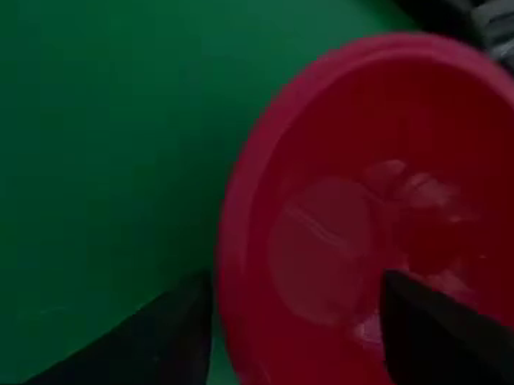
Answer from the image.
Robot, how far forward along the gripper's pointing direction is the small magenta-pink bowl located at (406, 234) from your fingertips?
Approx. 41 millimeters
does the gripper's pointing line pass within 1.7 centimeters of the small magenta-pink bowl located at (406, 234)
No
